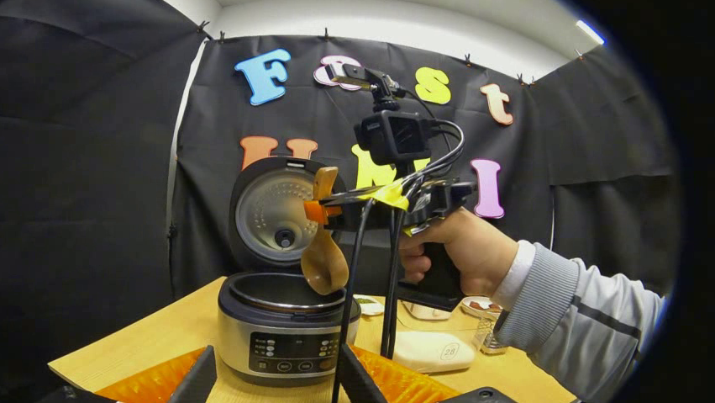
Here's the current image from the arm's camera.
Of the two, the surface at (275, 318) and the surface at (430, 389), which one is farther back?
the surface at (275, 318)
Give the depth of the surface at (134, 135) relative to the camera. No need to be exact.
68 cm
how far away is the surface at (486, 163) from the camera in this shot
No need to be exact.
109 cm
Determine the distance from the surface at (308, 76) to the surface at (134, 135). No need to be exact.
77 cm
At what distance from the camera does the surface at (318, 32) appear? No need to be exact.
111 cm
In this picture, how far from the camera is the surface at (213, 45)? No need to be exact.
100 cm
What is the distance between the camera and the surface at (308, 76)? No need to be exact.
108 cm
